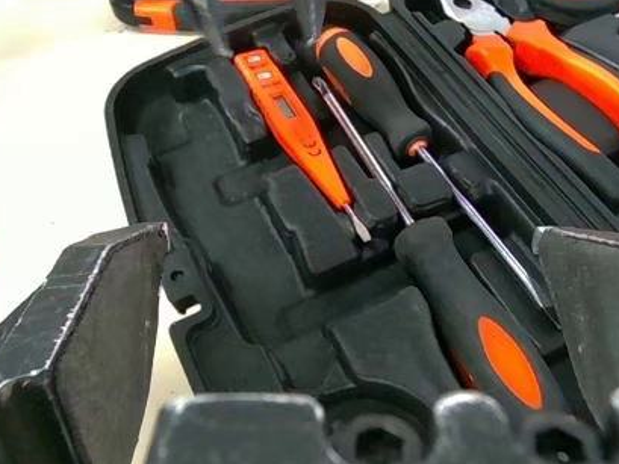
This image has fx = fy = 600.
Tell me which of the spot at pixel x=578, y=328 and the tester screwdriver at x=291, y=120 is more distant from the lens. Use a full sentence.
Depth comparison of the spot at pixel x=578, y=328 and the tester screwdriver at x=291, y=120: the farther is the tester screwdriver at x=291, y=120.

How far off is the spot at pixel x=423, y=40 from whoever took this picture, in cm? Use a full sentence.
The z-distance from the camera to the spot at pixel x=423, y=40 is 27.3 cm.

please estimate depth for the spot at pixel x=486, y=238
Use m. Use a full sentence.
The range from the camera to the spot at pixel x=486, y=238 is 0.228 m.

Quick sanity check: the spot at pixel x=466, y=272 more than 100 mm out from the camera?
Yes

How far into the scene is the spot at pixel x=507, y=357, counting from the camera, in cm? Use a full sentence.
Seen from the camera, the spot at pixel x=507, y=357 lies at a depth of 18.9 cm.

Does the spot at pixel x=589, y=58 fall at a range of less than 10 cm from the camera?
No

